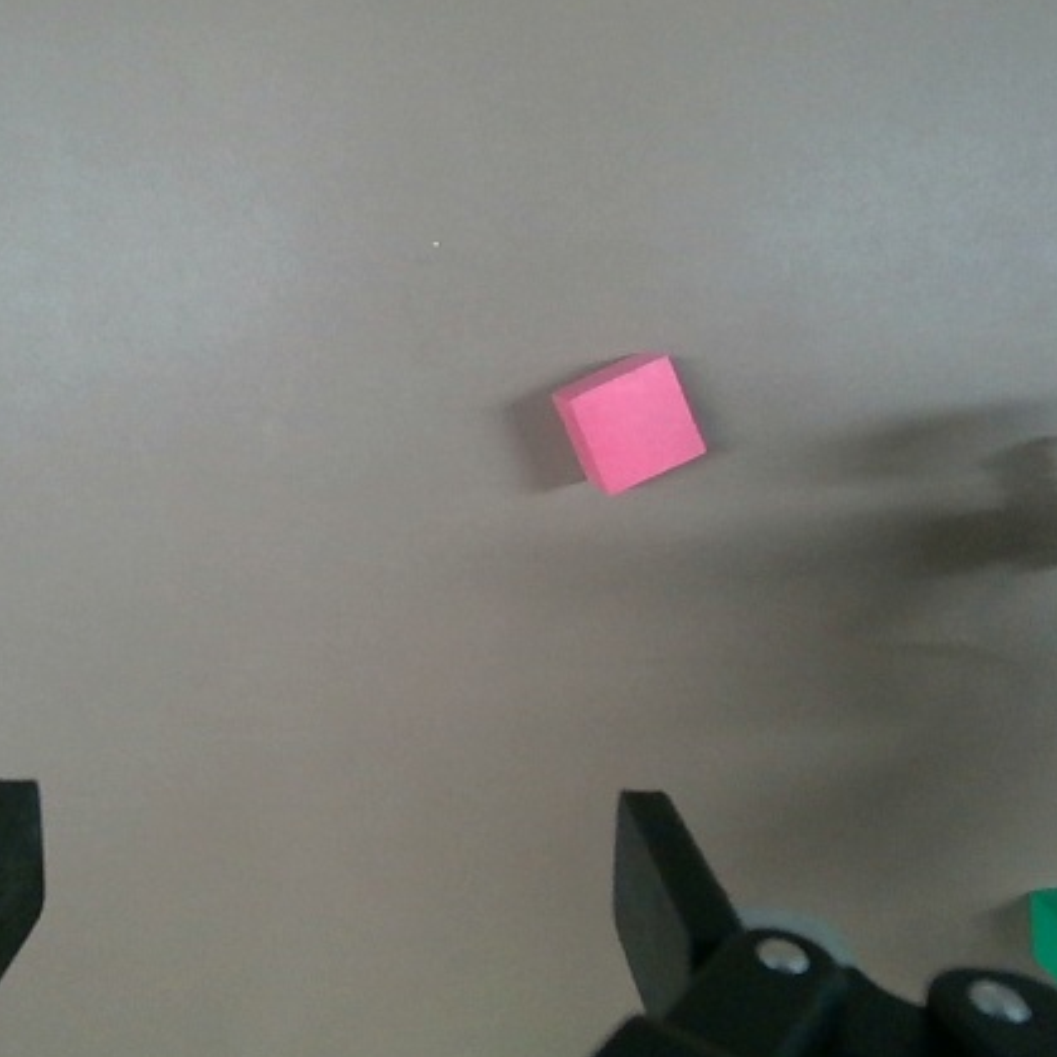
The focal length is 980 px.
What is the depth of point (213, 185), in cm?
58.0
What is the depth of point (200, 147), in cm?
57.7
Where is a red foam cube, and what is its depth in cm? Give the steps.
Pixel: (626, 414)
Endpoints: (573, 447), (684, 398)
Size in the image = sqrt((684 - 573)^2 + (447 - 398)^2) = 121 px
Real size: about 6.6 cm
Distance from the camera = focal length * real size / size in the image = 980 * 6.6 / 121 = 53.5 cm
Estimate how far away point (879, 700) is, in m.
0.622
